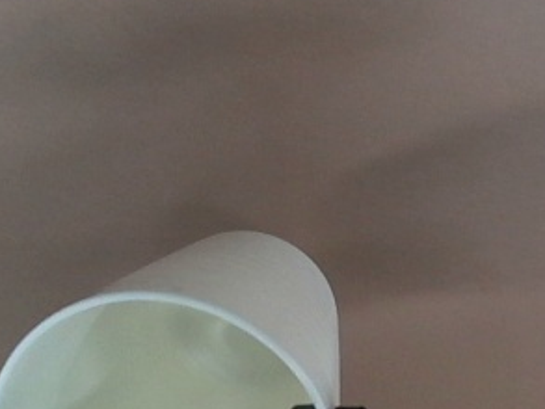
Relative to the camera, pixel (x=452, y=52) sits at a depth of 24.9 cm.
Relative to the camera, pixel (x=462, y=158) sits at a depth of 26.2 cm.
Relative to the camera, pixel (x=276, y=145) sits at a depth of 27.1 cm.
